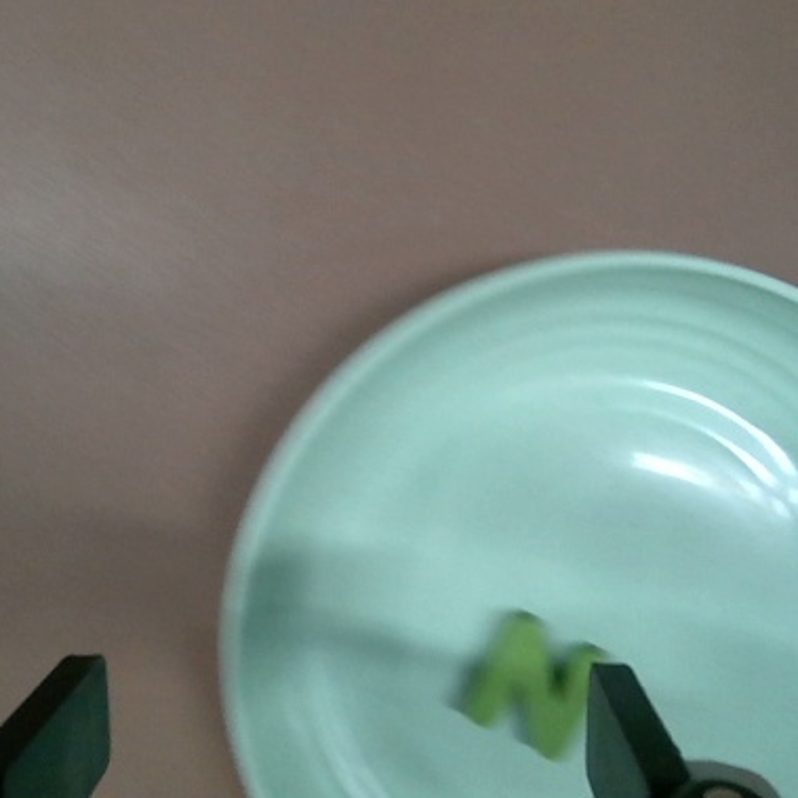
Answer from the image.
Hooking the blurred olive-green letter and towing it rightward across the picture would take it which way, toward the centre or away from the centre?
away from the centre
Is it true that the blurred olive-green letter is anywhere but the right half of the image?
no
